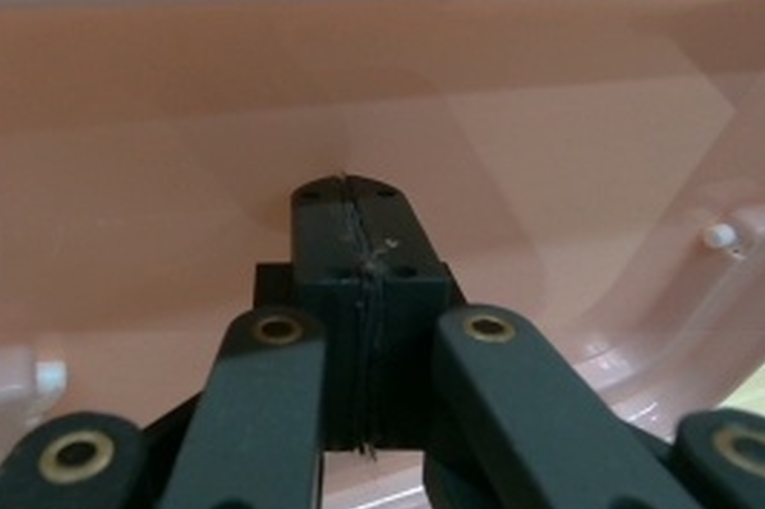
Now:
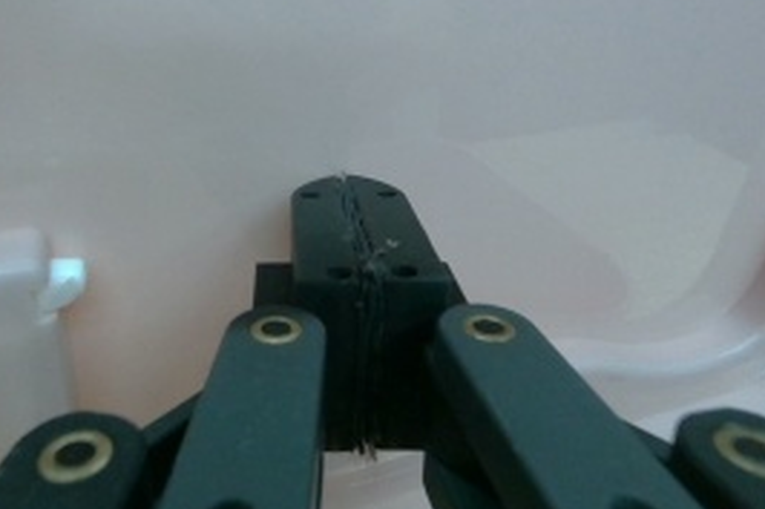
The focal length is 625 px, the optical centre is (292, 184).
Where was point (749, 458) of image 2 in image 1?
on the gripper
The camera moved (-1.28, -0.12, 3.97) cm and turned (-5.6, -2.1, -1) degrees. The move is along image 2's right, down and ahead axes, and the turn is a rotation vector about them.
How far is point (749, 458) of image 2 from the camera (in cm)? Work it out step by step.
Same point in image 1: it moves with the camera, so can't triangulate
Estimated depth ≈ 5.4 cm
